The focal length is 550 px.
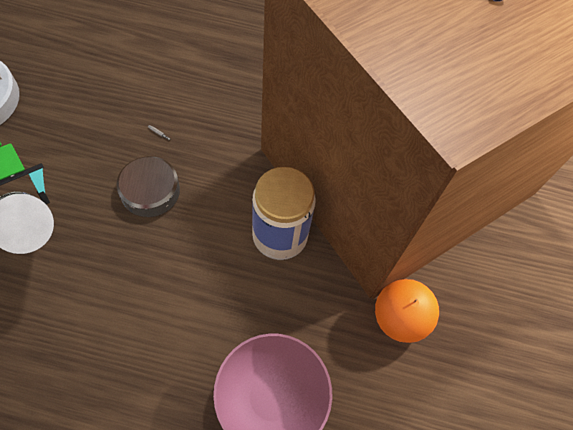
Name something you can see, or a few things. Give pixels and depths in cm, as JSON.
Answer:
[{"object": "can", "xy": [148, 186], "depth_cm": 76.6}, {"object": "bowl", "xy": [273, 386], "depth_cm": 68.7}, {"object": "jar", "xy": [282, 212], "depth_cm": 65.2}, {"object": "bottle", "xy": [23, 223], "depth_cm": 60.6}]

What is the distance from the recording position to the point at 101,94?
0.874 metres

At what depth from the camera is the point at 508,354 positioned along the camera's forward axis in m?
0.725

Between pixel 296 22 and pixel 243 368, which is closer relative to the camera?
pixel 296 22

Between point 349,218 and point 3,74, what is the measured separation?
578mm

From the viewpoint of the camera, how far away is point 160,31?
939mm

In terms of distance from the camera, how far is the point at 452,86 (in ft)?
1.569

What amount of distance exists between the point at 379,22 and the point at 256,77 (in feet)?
1.394

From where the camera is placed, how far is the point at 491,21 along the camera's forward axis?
1.692ft

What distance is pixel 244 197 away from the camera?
0.807 meters

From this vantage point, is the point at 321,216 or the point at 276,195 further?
the point at 321,216

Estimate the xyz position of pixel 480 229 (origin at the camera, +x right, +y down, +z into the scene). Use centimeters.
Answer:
(28.5, 2.2, 80.4)

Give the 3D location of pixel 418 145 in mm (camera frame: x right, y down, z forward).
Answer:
(112, -59, 465)

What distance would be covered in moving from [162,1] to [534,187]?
690 mm

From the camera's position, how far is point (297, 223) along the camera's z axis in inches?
26.26

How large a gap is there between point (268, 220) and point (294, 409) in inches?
9.28

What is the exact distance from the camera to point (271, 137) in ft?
2.557

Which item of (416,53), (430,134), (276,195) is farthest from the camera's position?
(276,195)
